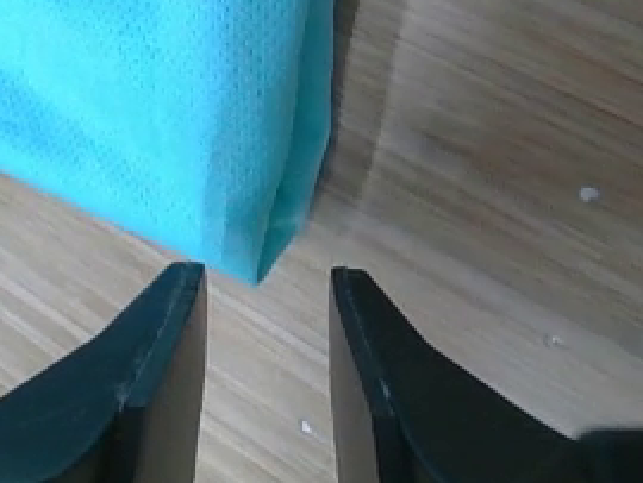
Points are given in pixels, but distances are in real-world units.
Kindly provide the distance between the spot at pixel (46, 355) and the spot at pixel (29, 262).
0.027 m
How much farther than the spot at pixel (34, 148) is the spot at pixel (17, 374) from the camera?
0.071 m
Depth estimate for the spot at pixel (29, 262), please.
0.223 m
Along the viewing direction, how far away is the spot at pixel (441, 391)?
0.094 m
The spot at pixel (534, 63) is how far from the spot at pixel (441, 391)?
0.062 m
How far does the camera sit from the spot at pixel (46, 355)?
0.235 m
